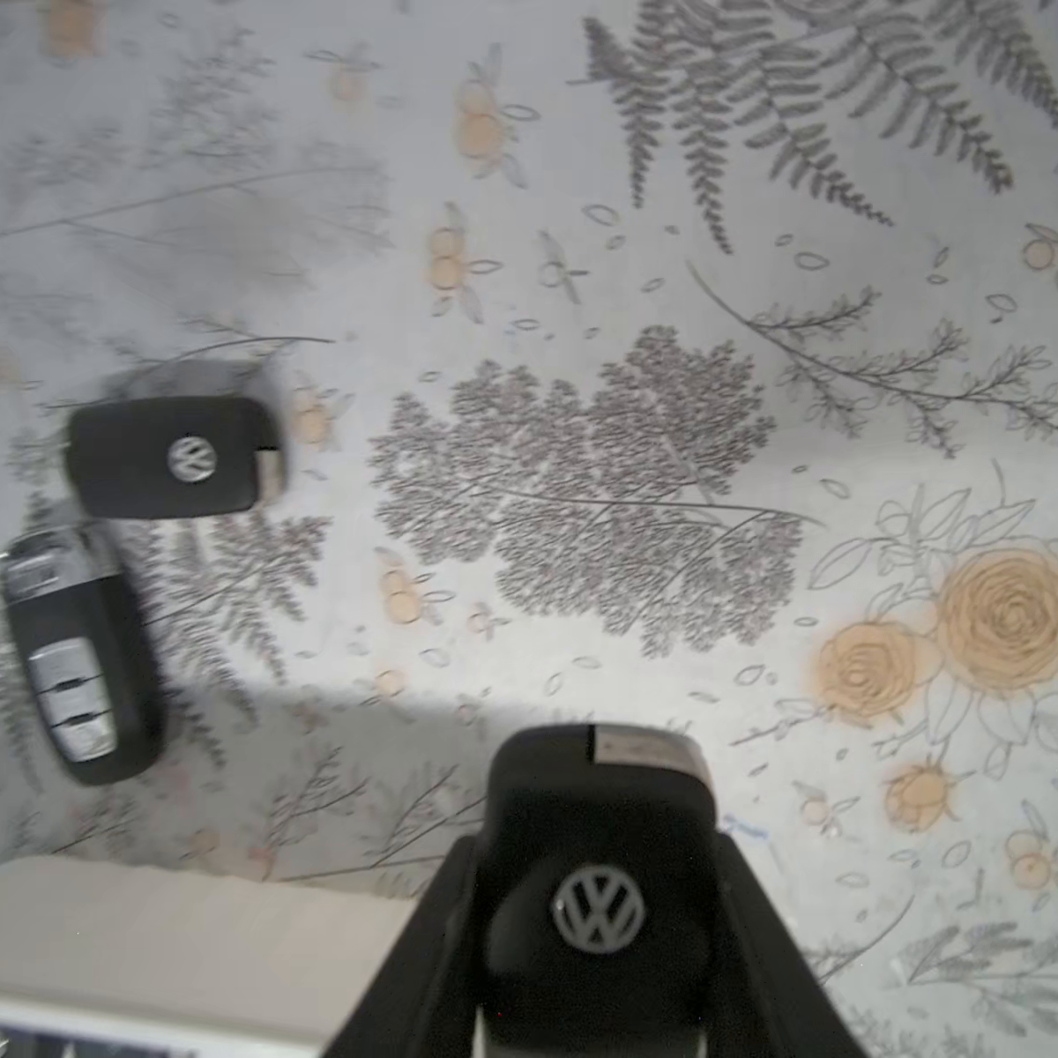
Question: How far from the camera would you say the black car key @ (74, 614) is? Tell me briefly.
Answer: 18.5 cm.

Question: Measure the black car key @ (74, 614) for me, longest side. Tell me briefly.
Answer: About 7.8 cm.

